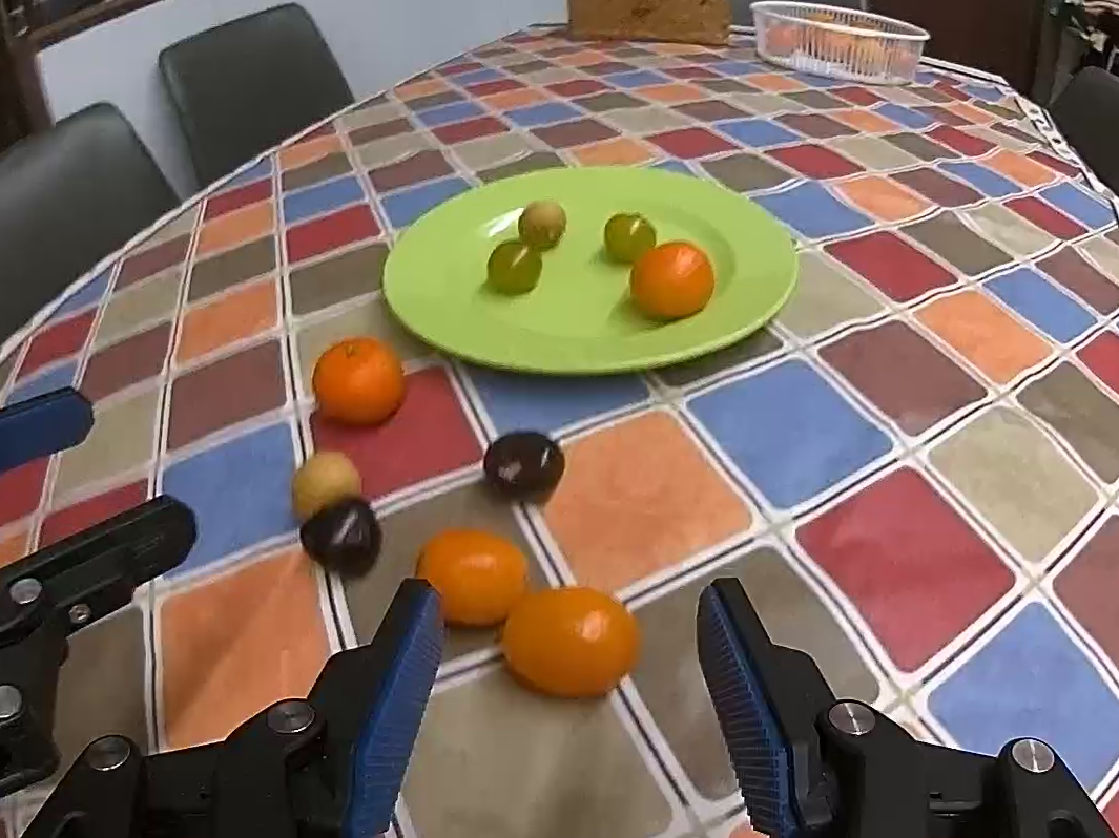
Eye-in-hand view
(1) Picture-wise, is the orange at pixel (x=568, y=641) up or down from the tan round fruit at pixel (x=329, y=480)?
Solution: Down
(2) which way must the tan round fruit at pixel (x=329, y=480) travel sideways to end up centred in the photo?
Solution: Right
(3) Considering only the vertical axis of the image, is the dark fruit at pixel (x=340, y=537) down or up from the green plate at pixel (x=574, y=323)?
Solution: Down
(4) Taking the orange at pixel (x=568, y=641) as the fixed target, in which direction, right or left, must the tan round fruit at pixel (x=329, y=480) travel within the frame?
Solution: Right
